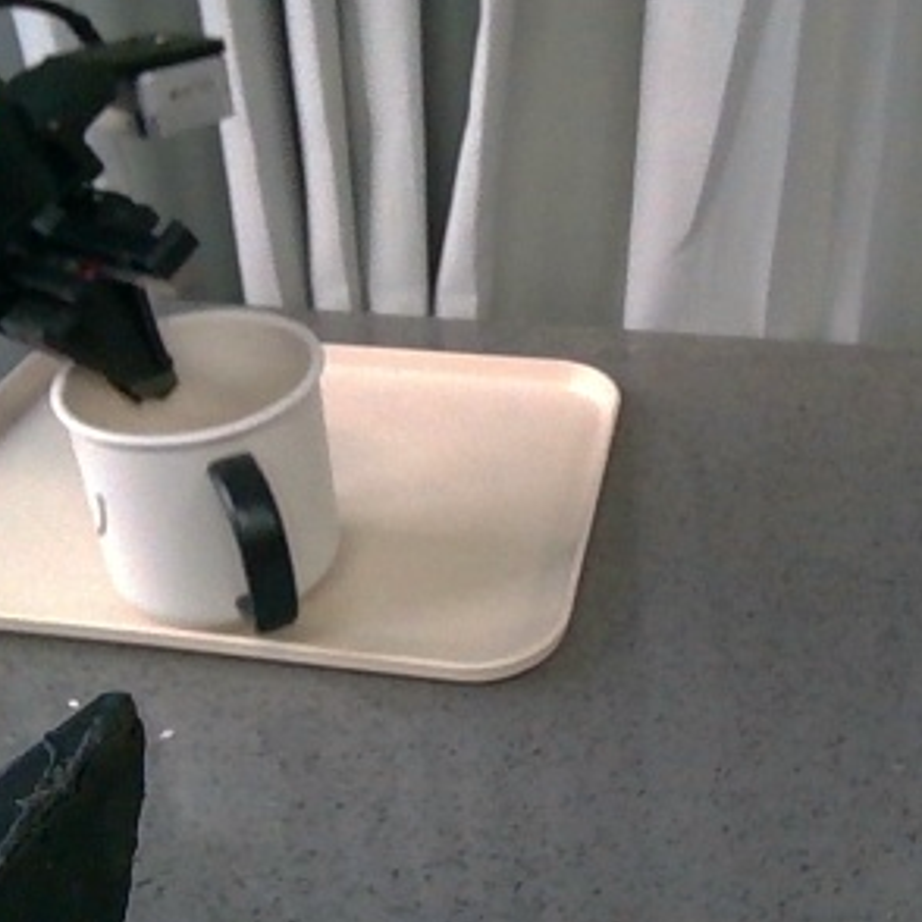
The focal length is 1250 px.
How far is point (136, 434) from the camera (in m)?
0.458
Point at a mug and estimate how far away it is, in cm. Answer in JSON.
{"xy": [205, 481], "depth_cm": 42.3}
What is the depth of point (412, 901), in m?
0.367
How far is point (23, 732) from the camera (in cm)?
42.9
